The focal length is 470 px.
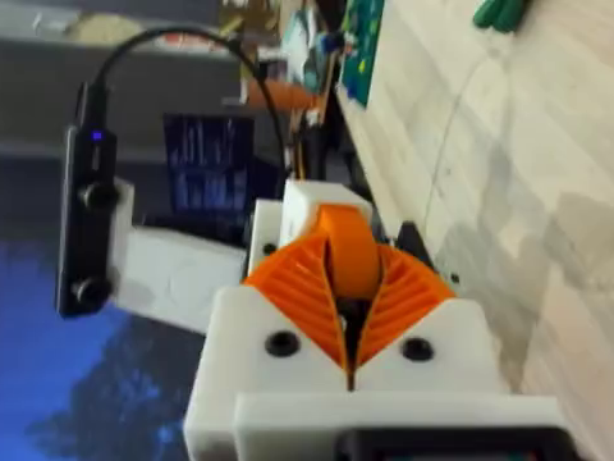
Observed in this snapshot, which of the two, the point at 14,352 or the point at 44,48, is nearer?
the point at 14,352

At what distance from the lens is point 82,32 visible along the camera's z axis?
327.7 cm

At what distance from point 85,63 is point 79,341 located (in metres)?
1.841

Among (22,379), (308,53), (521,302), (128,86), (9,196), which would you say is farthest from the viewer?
(128,86)

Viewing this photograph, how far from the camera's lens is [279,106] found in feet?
5.597

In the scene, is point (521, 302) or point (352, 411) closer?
point (352, 411)

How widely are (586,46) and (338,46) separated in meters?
0.836

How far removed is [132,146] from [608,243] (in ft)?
10.809

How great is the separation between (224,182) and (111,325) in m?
0.986

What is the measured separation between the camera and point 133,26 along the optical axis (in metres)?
3.487

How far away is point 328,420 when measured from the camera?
0.105 metres

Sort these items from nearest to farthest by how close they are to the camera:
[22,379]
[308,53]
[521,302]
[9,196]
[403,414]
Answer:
[403,414] < [521,302] < [308,53] < [22,379] < [9,196]

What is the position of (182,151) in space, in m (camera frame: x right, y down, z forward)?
(-0.554, -0.353, 2.126)

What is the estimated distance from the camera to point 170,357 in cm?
247.5

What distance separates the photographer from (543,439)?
0.320 feet

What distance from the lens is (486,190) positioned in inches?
14.57

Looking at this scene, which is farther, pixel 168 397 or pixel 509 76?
pixel 168 397

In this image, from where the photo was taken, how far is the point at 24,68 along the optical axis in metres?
3.110

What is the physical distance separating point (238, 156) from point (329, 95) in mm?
842

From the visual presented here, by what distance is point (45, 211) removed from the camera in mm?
3001

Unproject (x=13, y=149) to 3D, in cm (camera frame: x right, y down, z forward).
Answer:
(-191.7, -53.5, 318.4)

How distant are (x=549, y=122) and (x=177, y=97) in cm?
330.0

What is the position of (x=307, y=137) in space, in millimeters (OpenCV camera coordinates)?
(2, -204, 1023)
